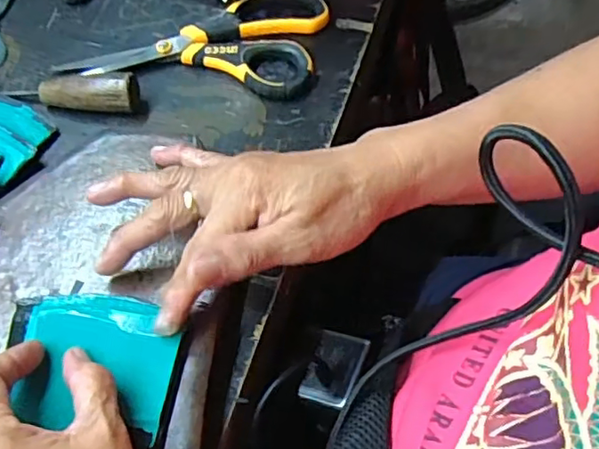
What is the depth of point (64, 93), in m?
0.40
